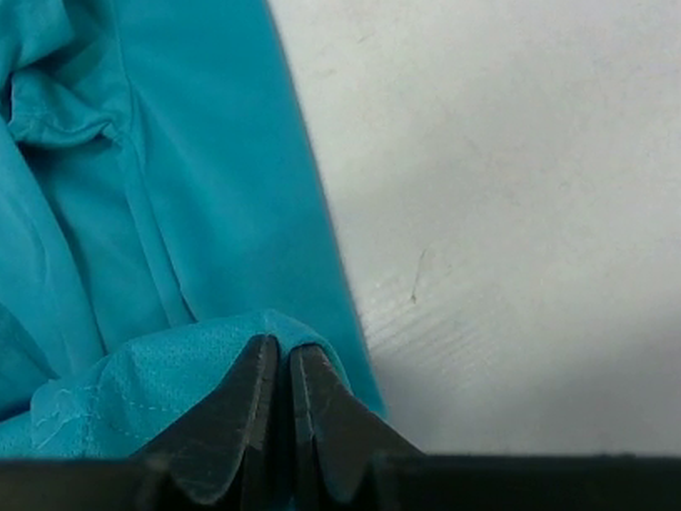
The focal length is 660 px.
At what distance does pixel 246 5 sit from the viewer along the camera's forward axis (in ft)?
1.020

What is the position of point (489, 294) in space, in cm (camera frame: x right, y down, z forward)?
(5.9, 1.6, 26.8)

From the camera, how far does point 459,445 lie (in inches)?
10.20

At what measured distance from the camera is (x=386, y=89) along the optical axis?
29.3 cm

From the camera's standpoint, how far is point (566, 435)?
0.831 feet

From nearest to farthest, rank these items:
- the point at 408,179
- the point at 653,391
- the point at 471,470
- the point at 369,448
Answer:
the point at 471,470
the point at 369,448
the point at 653,391
the point at 408,179

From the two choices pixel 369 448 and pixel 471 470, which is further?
pixel 369 448

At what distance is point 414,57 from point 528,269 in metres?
0.105

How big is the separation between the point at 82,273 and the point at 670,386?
24.8cm

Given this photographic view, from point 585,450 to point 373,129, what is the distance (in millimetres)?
154

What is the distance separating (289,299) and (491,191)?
3.74 inches

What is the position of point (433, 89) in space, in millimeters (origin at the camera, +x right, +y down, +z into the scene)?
(40, -72, 289)

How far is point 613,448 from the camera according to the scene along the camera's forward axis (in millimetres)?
249

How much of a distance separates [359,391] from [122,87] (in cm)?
18.2

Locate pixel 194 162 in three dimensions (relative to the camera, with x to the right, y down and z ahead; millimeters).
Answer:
(-67, -43, 298)

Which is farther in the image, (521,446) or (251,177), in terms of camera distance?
(251,177)

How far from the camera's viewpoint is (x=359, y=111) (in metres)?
0.293

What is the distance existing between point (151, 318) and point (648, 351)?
0.664ft

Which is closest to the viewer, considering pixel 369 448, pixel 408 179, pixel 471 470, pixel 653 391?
pixel 471 470

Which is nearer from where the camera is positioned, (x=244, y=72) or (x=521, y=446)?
(x=521, y=446)

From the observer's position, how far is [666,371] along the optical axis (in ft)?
0.825

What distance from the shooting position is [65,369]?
28.5 centimetres

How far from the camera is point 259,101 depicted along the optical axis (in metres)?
0.298
